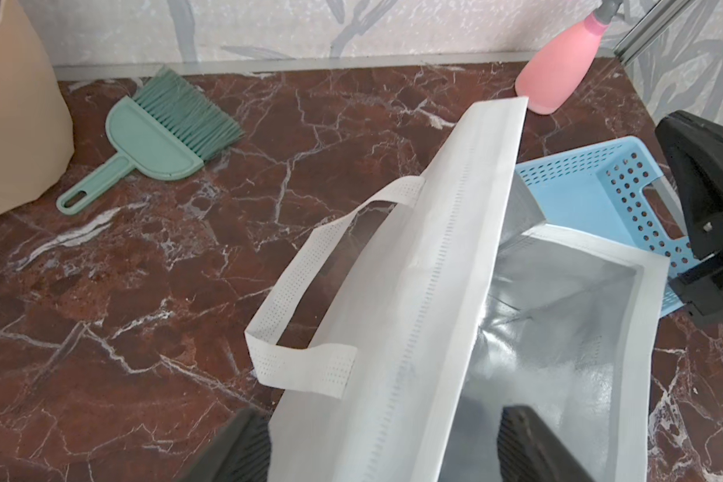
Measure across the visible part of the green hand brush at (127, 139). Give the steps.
Physical size ~ 9.5 cm
Opposite edges: (108, 113), (157, 178)
Apparent size = sqrt((157 - 108)**2 + (178 - 113)**2) = 81 px
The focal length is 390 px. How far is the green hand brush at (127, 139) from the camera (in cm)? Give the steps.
Depth = focal length * physical size / apparent size = 390 * 9.5 / 81 = 45.7 cm
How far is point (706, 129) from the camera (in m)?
0.220
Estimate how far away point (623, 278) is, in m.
0.281
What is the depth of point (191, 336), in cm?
39.4
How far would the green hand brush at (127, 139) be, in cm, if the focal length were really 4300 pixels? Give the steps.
Depth = focal length * physical size / apparent size = 4300 * 9.5 / 81 = 504.3 cm
